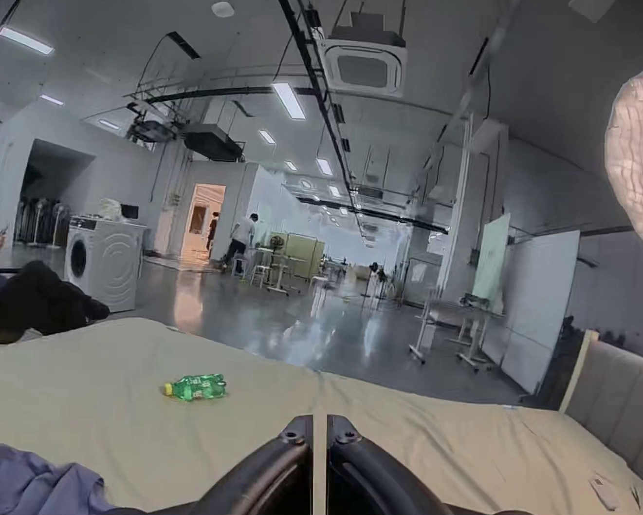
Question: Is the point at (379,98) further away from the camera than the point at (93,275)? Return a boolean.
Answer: true

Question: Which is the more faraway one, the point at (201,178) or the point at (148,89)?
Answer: Farther: the point at (201,178)

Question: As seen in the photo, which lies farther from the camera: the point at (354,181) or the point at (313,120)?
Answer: The point at (354,181), I'd say.

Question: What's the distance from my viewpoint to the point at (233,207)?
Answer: Around 7.21 meters.

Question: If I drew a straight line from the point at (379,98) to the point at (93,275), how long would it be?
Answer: Somewhere around 6.62 meters.

